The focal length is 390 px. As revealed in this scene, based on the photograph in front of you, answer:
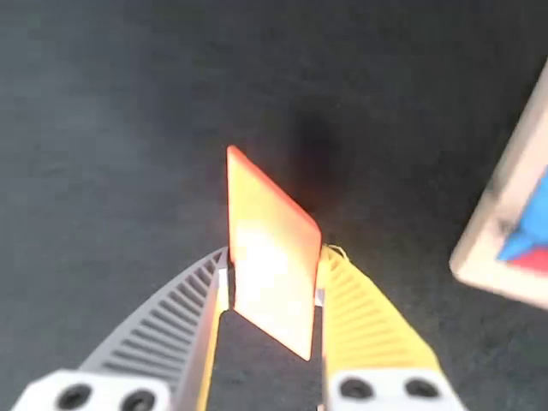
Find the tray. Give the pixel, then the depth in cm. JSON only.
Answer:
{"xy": [500, 231], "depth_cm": 13.3}

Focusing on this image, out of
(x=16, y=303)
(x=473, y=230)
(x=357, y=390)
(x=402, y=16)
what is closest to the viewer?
(x=357, y=390)

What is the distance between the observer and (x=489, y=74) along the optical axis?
0.115m

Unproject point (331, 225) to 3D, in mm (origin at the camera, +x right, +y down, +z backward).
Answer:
(24, 9, -140)

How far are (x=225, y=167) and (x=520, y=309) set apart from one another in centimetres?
12.4

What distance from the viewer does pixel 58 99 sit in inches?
4.90

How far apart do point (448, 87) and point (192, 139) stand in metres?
0.081

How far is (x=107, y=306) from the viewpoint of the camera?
0.525ft

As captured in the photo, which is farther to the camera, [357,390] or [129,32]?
[129,32]

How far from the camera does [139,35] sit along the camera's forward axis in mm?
114

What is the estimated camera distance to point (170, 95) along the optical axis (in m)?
0.122

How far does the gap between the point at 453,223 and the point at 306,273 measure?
5.6cm

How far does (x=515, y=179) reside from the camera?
4.94 inches

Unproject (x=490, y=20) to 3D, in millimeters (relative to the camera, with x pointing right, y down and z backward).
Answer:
(63, -50, -108)

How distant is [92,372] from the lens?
76mm

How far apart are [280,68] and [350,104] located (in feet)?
0.080

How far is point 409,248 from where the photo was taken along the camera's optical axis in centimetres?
14.1

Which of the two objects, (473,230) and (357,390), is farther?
(473,230)
